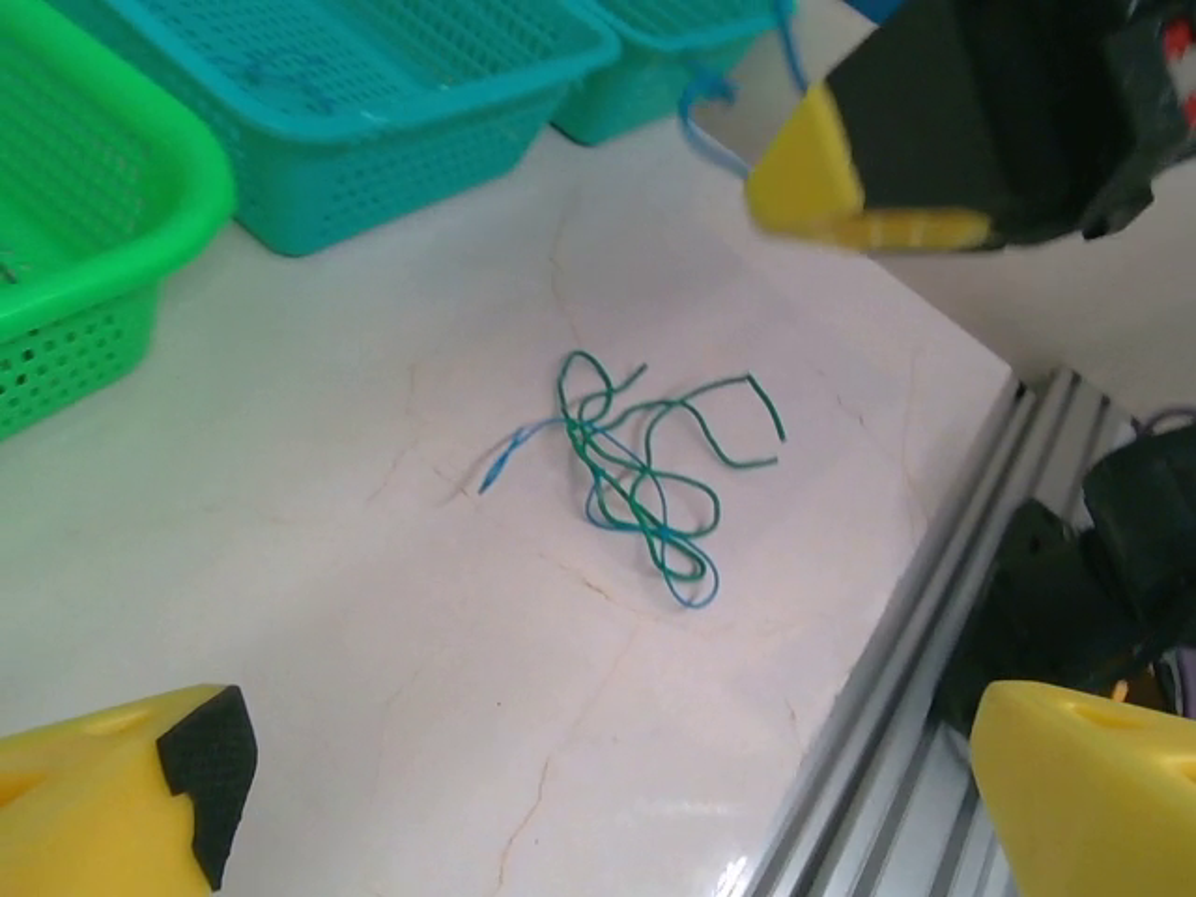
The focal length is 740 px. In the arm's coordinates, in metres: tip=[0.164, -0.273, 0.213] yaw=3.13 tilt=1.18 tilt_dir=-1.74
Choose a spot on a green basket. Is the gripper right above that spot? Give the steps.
Green basket: pixel (114, 176)
Going straight down, the gripper lands: below the image
Offset right in the image ≈ -0.168 m
Offset up in the image ≈ 0.248 m
Image right, in the arm's axes = (cos(yaw), sin(yaw)) = (cos(3.13), sin(3.13)) = (-1.000, 0.012)
Image up, in the arm's axes = (-sin(yaw), cos(yaw)) = (-0.012, -1.000)
Move = offset right × image right + offset up × image up = -0.168 × (-1.000, 0.012) + 0.248 × (-0.012, -1.000) = (0.165, -0.250) m
Target = tip + move = (0.164, -0.273) + (0.165, -0.250) = (0.329, -0.523) m
Distance to move = √(0.165² + (-0.250)²) = 0.300 m
Lined up (within 0.02 m)? 0.300 ≥ 0.02, so no
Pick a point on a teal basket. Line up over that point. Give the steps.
Teal basket: pixel (355, 113)
Going straight down, the gripper lands: below the image
Offset right in the image ≈ -0.080 m
Offset up in the image ≈ 0.275 m
Image right, in the arm's axes = (cos(yaw), sin(yaw)) = (cos(3.13), sin(3.13)) = (-1.000, 0.012)
Image up, in the arm's axes = (-sin(yaw), cos(yaw)) = (-0.012, -1.000)
Move = offset right × image right + offset up × image up = -0.080 × (-1.000, 0.012) + 0.275 × (-0.012, -1.000) = (0.077, -0.276) m
Target = tip + move = (0.164, -0.273) + (0.077, -0.276) = (0.241, -0.549) m
Distance to move = √(0.077² + (-0.276)²) = 0.287 m
Lined up before moving (within 0.02 m)? 0.287 ≥ 0.02, so no
